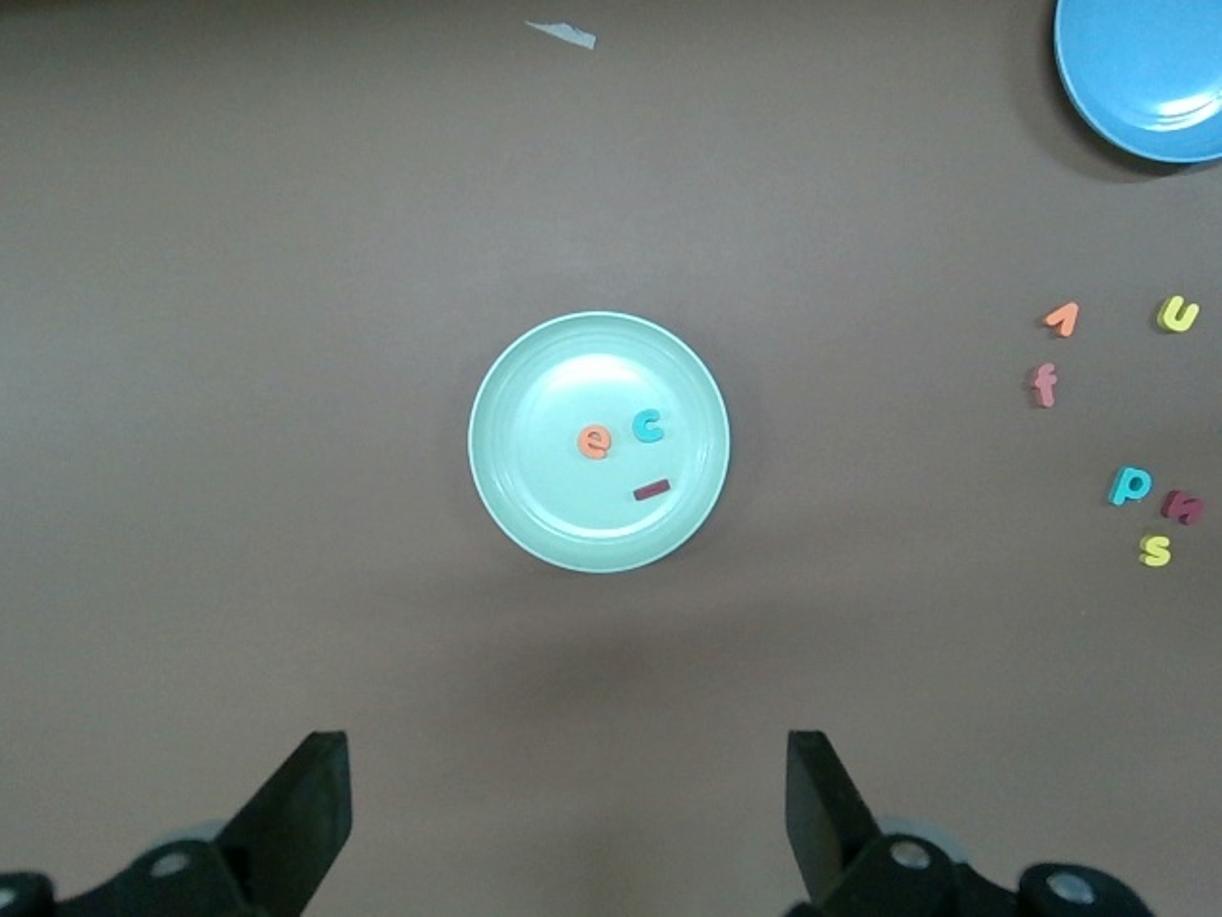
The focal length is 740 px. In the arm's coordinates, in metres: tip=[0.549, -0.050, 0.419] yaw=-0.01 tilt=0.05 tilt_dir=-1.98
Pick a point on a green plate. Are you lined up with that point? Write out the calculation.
Green plate: pixel (604, 497)
Spot straight below the gripper: (614, 474)
Offset right in the picture ≈ -0.008 m
Offset up in the picture ≈ -0.018 m
Picture right, in the arm's axes = (cos(yaw), sin(yaw)) = (cos(-0.01), sin(-0.01)) = (1.000, -0.010)
Picture up, in the arm's axes = (-sin(yaw), cos(yaw)) = (0.010, 1.000)
Move = offset right * picture right + offset up * picture up = -0.008 * (1.000, -0.010) + (-0.018) * (0.010, 1.000) = (-0.008, -0.018) m
Goal = tip + move = (0.549, -0.050) + (-0.008, -0.018) = (0.541, -0.068) m
Distance to move = sqrt((-0.008)^2 + (-0.018)^2) = 0.01970 m
Lined up (within 0.02 m)? 0.01970 < 0.02, so yes
